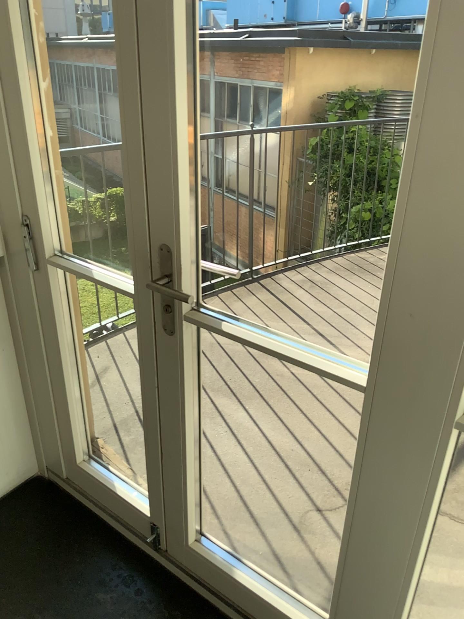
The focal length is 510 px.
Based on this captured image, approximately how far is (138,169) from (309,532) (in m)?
1.34

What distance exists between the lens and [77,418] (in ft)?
5.82

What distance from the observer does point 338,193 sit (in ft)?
11.6

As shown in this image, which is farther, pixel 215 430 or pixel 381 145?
pixel 381 145

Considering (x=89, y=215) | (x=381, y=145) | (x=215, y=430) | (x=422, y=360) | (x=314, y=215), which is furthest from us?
(x=381, y=145)

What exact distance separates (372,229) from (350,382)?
3204 millimetres

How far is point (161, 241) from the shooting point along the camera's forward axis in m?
1.15

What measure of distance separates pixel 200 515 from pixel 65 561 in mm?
464

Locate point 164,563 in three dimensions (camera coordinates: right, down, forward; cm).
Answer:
(-22, 83, 167)

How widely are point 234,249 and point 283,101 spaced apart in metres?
0.82

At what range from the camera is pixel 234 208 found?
2.65 m

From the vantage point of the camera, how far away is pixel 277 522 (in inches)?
71.3

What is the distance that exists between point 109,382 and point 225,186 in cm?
109

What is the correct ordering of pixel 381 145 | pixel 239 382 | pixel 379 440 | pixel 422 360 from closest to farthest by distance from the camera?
pixel 422 360, pixel 379 440, pixel 239 382, pixel 381 145

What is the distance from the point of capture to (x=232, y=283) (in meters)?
2.86

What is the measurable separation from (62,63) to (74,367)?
98 cm

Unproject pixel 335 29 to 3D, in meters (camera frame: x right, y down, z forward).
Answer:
(0.55, -1.50, 2.76)

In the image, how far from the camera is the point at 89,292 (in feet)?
6.63

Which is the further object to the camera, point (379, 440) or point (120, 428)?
point (120, 428)

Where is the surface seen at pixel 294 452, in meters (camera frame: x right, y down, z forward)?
(0.26, 0.60, 2.12)

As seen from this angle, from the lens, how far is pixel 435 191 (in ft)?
2.46

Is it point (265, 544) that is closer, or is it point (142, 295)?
point (142, 295)

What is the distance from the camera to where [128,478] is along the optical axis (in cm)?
201
